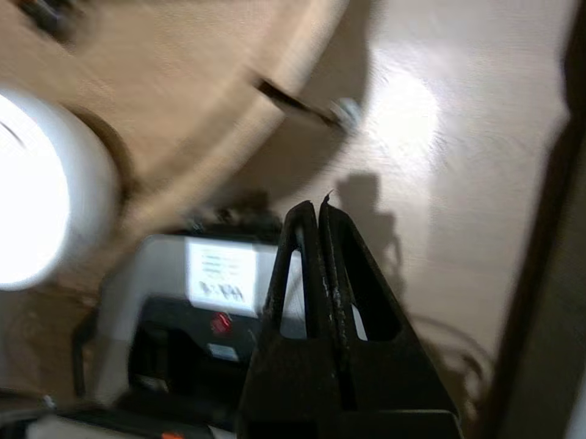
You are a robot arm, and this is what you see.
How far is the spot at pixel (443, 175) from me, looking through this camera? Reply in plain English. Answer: The spot at pixel (443, 175) is at a depth of 720mm.
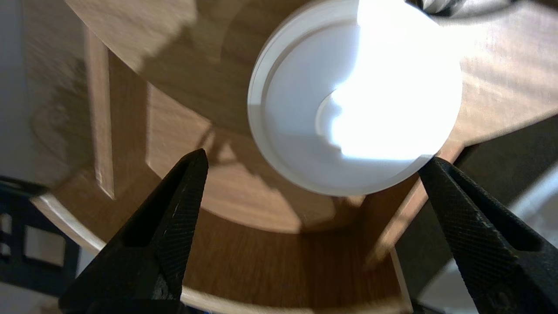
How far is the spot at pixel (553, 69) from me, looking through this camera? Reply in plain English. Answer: The spot at pixel (553, 69) is at a depth of 132mm.
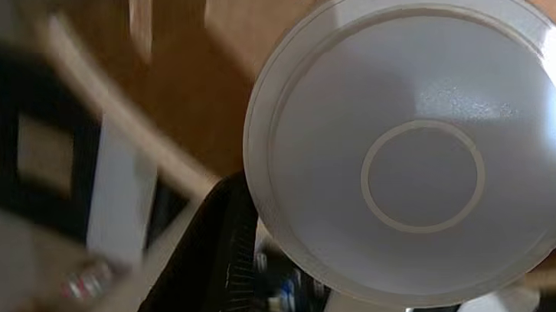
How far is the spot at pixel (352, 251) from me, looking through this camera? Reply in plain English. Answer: The spot at pixel (352, 251) is at a depth of 108mm.
